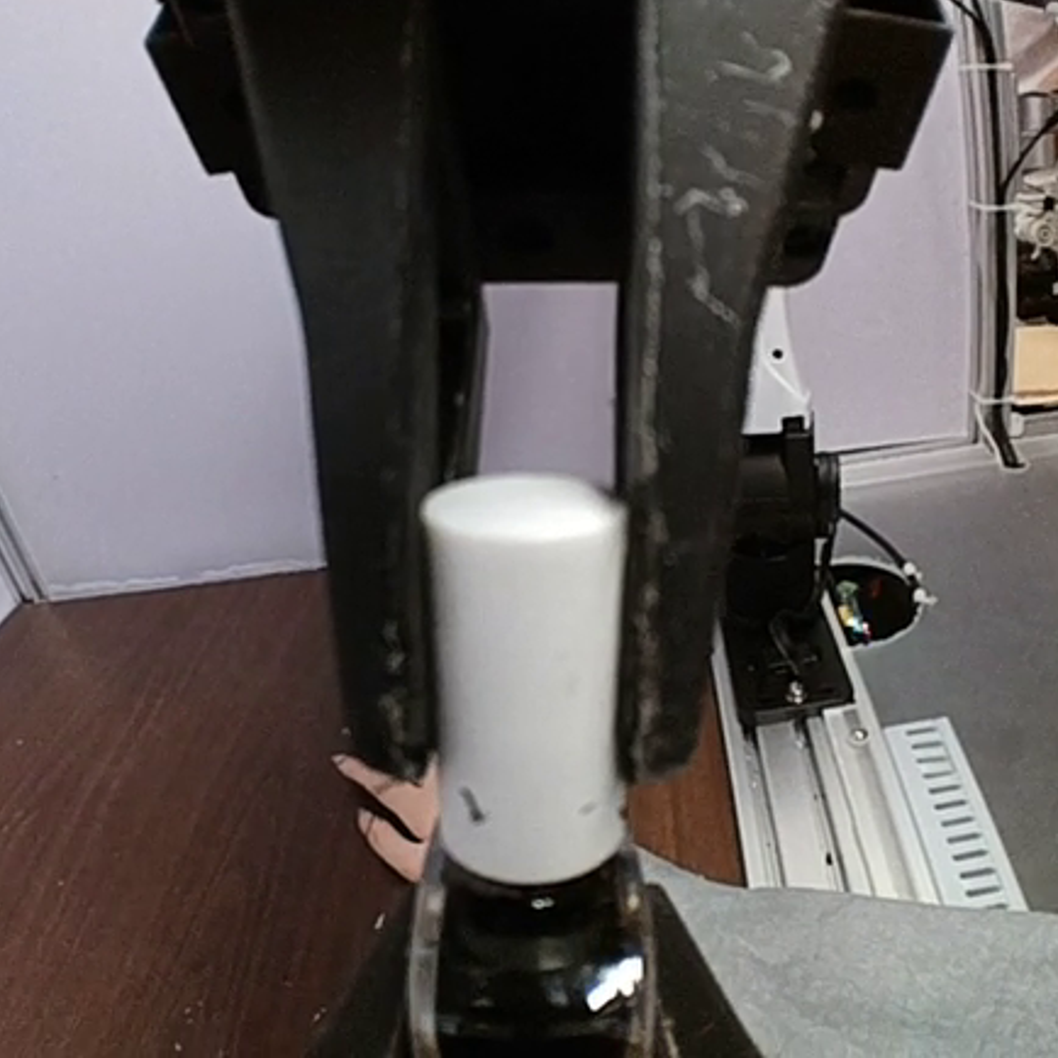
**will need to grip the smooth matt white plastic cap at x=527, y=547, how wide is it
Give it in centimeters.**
1.3 cm.

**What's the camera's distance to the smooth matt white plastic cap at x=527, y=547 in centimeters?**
5.4 cm.

